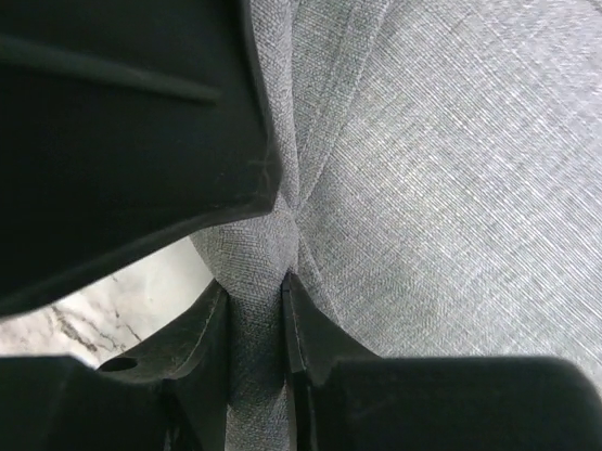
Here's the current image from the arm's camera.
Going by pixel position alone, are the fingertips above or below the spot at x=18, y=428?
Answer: above
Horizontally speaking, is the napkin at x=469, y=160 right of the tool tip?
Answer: yes
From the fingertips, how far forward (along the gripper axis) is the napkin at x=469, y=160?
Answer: 2.8 centimetres
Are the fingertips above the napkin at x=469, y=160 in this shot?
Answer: no
